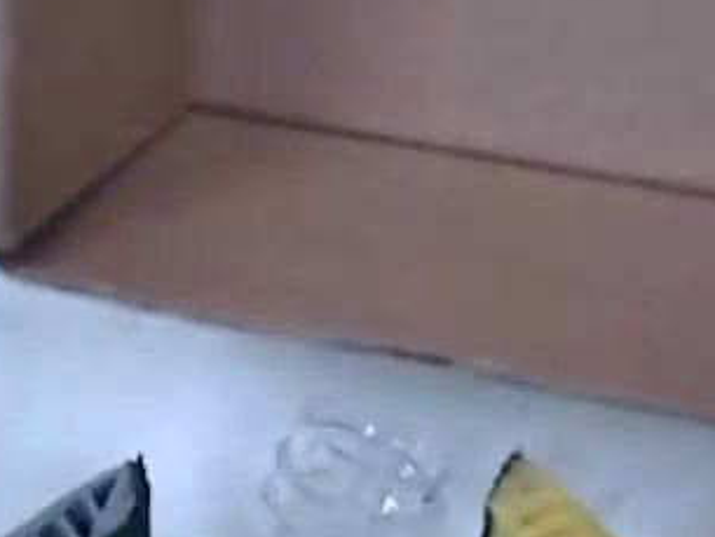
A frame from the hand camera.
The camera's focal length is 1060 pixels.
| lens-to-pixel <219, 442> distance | 13 cm |
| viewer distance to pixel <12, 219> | 8 cm |
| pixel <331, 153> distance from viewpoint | 12 cm |
